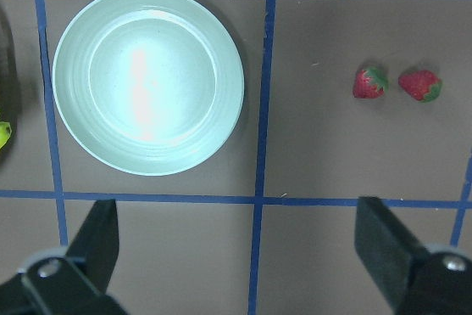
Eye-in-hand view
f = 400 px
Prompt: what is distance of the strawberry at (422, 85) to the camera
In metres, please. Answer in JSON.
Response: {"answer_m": 0.392}

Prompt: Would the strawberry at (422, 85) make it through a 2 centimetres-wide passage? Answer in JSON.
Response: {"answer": false}

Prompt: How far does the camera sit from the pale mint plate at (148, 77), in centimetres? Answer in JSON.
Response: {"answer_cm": 42.2}

